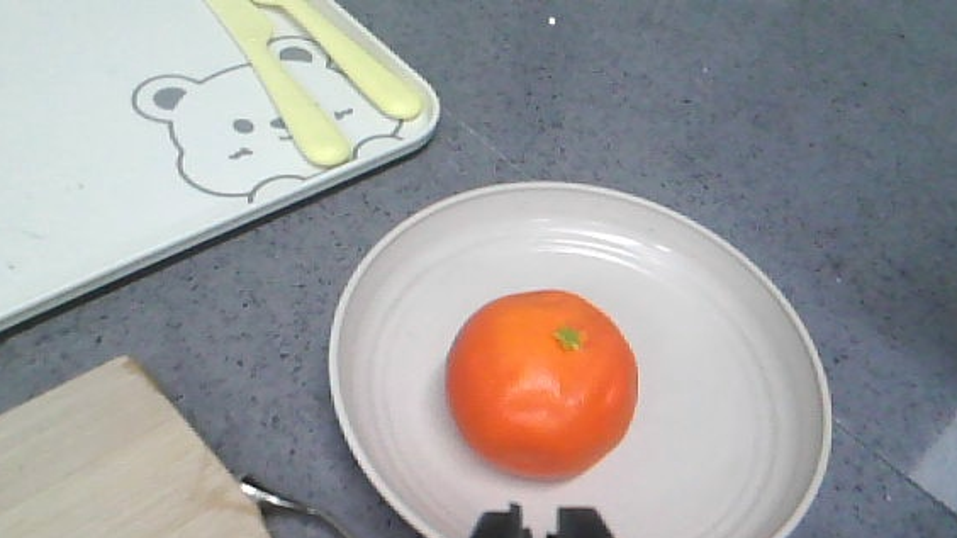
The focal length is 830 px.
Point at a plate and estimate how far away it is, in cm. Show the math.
Pixel: (725, 460)
Edge pixels: (331, 331), (830, 432)
Size in pixels = √((830 − 331)² + (432 − 331)²) = 509 px
Physical size ≈ 19.8 cm
Distance = focal length × physical size / size in pixels = 830 × 19.8 / 509 = 32.3 cm
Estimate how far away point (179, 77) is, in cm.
41.2
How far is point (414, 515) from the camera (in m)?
0.278
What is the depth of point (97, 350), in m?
0.321
